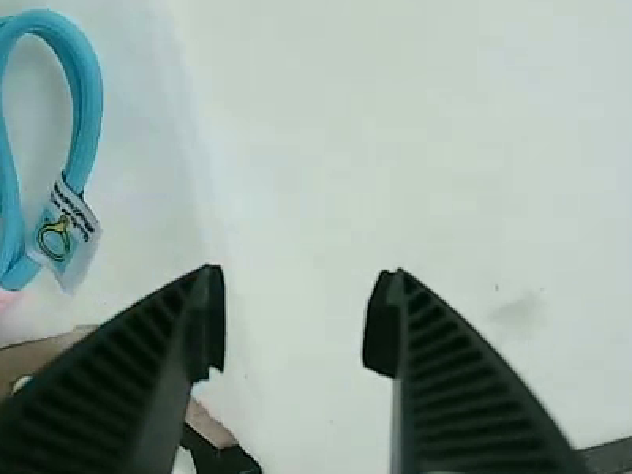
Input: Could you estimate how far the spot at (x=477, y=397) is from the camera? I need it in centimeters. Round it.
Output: That's 10cm.
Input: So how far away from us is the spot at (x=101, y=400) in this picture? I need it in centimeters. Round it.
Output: It's about 10cm away.
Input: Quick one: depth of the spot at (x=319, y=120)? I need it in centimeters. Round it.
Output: I'd estimate 23cm.
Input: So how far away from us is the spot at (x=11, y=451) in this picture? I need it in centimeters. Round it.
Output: The depth is 9cm.
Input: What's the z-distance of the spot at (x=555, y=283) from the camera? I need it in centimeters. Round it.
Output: The camera is 26cm from the spot at (x=555, y=283).
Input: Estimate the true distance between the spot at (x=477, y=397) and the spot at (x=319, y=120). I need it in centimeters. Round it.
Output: Best guess: 14cm.
